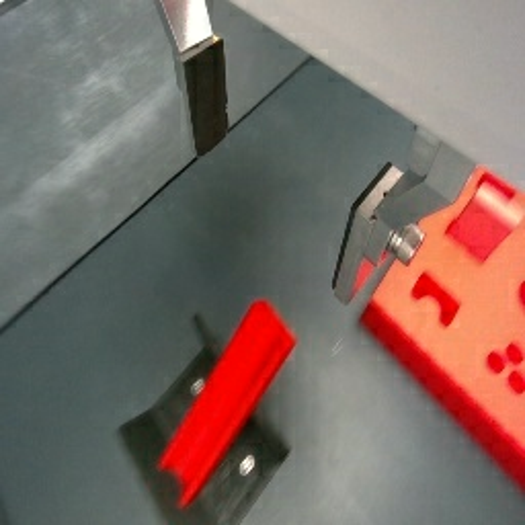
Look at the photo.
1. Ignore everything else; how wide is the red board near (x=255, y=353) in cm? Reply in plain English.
Edge to edge, the red board near (x=255, y=353) spans 4.4 centimetres.
